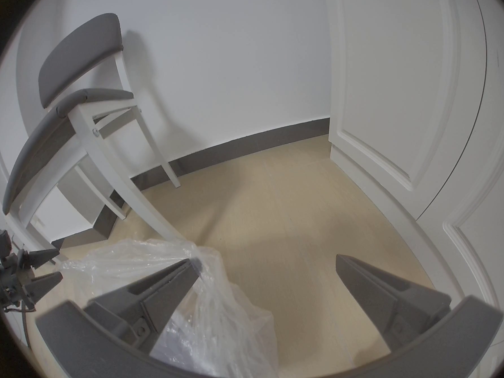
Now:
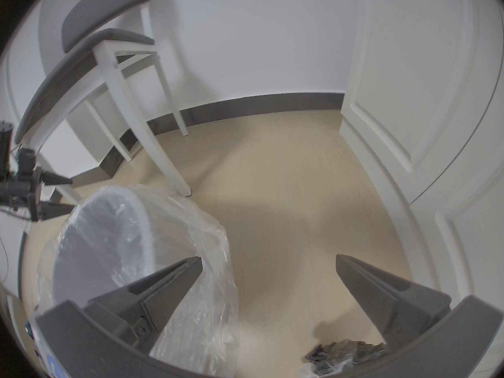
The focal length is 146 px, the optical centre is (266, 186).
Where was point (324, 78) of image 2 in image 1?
[305, 108]
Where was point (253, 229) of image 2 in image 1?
[272, 281]
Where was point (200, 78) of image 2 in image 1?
[185, 127]
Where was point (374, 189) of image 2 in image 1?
[378, 209]
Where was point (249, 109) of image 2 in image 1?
[238, 151]
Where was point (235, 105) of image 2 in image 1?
[224, 149]
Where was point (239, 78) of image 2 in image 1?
[223, 122]
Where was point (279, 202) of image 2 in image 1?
[291, 247]
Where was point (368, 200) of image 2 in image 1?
[375, 223]
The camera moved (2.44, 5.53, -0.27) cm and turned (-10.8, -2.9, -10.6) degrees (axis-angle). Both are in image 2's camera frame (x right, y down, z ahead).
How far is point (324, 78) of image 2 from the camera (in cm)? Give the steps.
In image 1: (305, 108)
Lens distortion: too large to triangulate
Depth ≈ 54.0 cm
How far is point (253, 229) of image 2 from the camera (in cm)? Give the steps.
In image 1: (272, 281)
Lens distortion: too large to triangulate
Depth ≈ 33.2 cm
